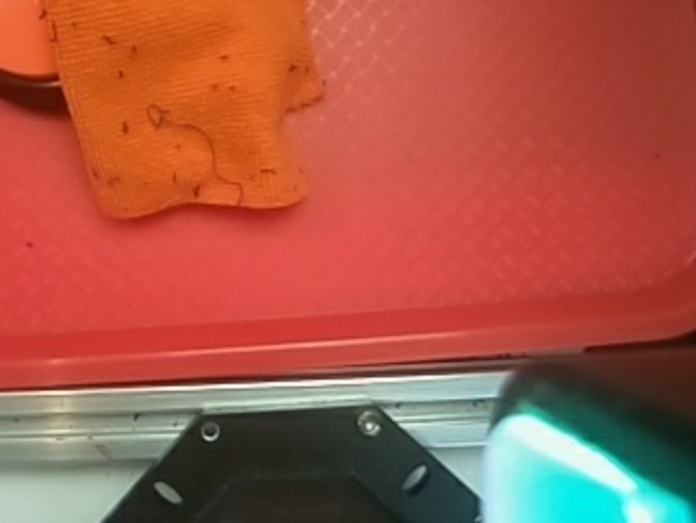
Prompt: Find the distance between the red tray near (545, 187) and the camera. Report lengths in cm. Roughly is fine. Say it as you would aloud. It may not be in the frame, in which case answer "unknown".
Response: Thirty centimetres.

